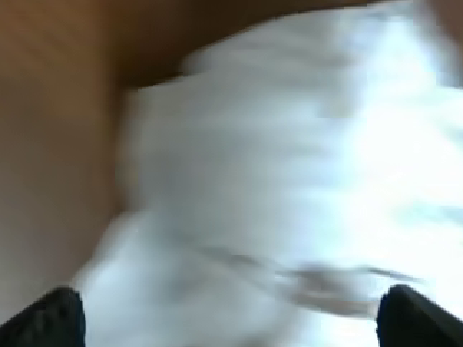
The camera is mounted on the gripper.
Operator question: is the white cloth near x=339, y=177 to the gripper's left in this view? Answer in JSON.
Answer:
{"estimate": false}
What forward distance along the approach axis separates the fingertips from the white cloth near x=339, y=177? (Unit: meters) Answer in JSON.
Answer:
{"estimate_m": 0.165}
